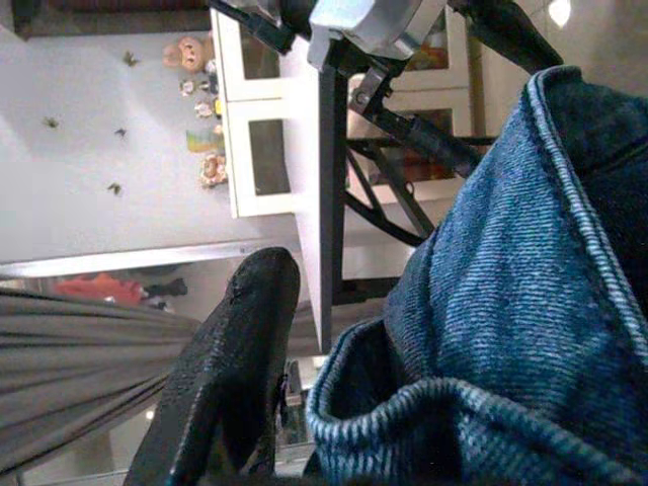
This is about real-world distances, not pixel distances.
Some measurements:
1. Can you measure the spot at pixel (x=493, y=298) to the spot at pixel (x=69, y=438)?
141.4 centimetres
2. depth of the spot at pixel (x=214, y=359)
6.1 centimetres
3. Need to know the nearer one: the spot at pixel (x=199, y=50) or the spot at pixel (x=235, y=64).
The spot at pixel (x=235, y=64)
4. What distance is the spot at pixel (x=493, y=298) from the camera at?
7.7 centimetres
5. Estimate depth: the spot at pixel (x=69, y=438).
114.4 centimetres
